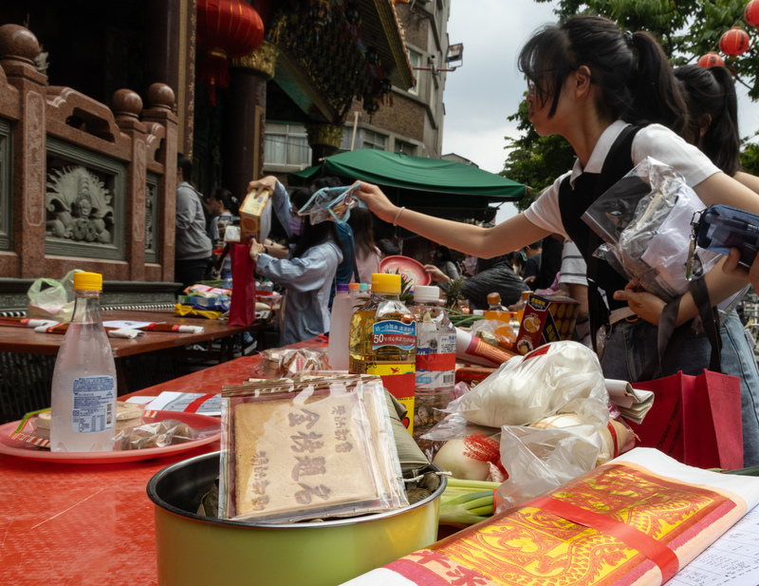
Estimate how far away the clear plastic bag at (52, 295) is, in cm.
259.7
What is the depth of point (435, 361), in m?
1.075
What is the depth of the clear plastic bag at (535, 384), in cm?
87.4
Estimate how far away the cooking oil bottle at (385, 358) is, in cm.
89.4
